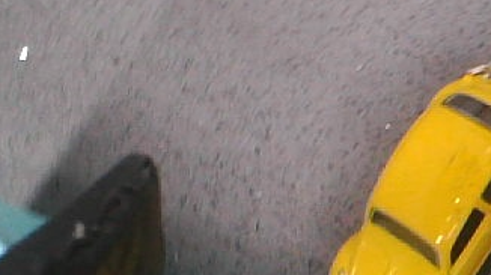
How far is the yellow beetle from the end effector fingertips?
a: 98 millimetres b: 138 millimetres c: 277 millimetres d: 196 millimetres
b
